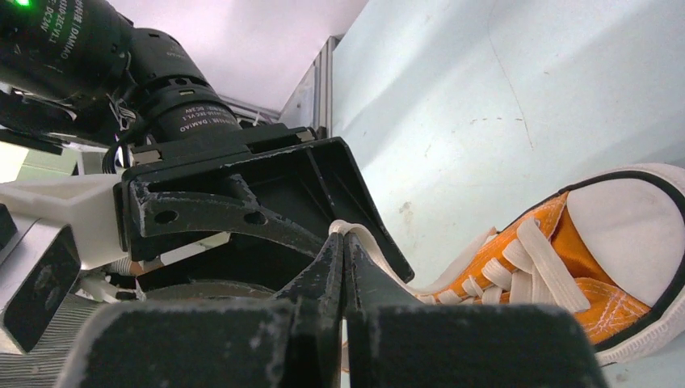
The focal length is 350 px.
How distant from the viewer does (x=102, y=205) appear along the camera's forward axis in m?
0.138

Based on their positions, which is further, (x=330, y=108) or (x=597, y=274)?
(x=330, y=108)

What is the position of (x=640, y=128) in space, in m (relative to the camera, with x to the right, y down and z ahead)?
(0.171, -0.038, 0.199)

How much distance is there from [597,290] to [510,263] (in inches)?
1.69

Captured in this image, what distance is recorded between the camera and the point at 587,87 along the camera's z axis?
0.756 ft

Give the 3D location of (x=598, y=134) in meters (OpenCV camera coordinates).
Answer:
(0.161, -0.038, 0.218)

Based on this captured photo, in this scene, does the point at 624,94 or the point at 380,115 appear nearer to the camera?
the point at 624,94

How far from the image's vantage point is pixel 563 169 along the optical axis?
0.233 meters

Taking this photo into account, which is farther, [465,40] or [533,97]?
[465,40]

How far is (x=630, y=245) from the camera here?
0.155 metres

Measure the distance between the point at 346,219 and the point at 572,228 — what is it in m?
0.116

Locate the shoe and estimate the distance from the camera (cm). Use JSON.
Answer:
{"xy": [633, 234], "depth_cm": 15.5}

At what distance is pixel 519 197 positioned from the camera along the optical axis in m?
0.257

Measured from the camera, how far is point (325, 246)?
122 millimetres

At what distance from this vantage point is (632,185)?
160 mm

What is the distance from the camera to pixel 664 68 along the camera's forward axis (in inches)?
7.69

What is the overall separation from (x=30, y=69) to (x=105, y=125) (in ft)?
0.243

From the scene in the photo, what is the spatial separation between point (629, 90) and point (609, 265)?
0.118 meters

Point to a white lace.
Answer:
(380, 257)
